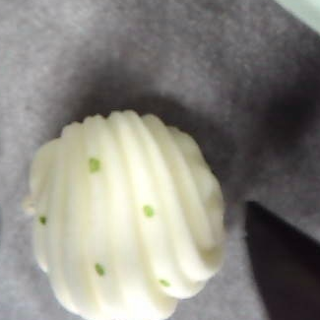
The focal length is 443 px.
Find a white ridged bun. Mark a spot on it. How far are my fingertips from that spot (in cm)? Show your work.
Where the fingertips would meet: at (122, 218), depth ≈ 12.3 cm
White ridged bun: at (126, 217), depth ≈ 10.2 cm
Forward = object depth - fingertip depth = 10.2 - 12.3 = -2.1 cm
Right of the fingertips ≈ 0.1 cm
Down from the fingertips ≈ -0.5 cm
Distance = √(forward² + right² + down²) = √((-2.1)² + 0.1² + (-0.5)²) = 2.2 cm
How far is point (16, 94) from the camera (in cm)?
13.1
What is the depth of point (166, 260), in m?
0.102
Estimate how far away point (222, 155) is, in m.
0.126
